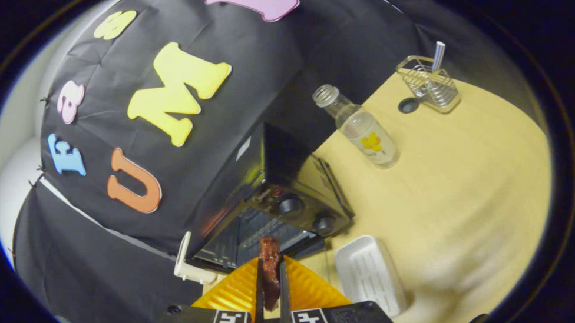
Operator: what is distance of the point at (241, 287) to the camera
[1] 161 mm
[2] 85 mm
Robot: [2]
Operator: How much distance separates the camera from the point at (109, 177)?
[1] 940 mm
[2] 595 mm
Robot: [2]
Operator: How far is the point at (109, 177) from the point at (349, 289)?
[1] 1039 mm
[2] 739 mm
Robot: [1]
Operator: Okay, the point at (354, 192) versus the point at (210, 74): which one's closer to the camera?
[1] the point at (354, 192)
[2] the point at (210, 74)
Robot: [1]
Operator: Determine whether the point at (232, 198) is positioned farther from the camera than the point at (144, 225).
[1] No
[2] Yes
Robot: [1]
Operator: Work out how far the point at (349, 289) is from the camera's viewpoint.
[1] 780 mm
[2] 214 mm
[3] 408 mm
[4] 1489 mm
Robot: [2]
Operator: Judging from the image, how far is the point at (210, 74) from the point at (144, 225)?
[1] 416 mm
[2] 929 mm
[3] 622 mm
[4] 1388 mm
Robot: [2]
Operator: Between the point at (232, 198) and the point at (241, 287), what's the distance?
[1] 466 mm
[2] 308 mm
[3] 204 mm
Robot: [3]
